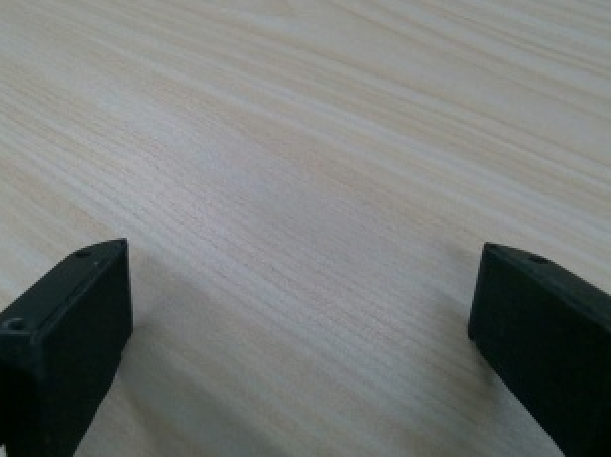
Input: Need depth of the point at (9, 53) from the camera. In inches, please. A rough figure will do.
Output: The depth is 6 in.
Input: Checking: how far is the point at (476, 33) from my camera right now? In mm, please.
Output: Maybe 163 mm.
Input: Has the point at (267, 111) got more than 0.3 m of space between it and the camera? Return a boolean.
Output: false
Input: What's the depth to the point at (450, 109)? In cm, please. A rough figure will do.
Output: Roughly 14 cm.
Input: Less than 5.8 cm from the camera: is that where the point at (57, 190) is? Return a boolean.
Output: false
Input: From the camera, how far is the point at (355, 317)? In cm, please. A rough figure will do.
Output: Its depth is about 11 cm.
